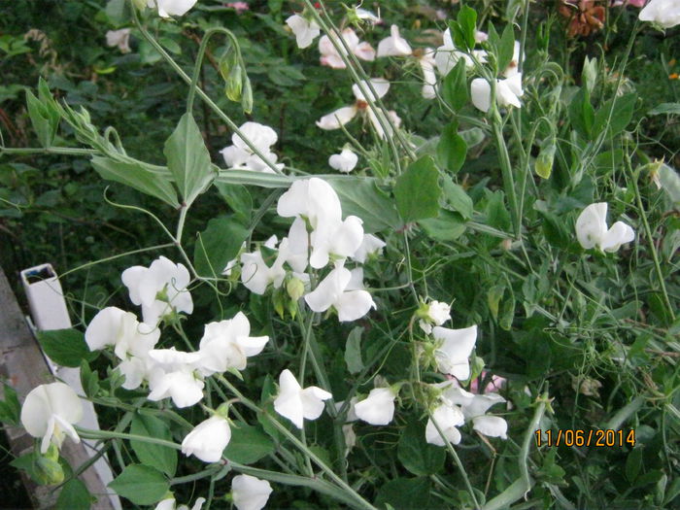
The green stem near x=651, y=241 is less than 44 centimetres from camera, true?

No.

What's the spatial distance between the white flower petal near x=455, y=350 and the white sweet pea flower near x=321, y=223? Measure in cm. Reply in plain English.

roughly 10.9 centimetres

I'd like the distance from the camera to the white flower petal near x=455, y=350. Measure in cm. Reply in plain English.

Roughly 63.6 centimetres from the viewpoint.

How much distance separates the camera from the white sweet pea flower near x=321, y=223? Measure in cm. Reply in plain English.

The depth is 58.9 centimetres.

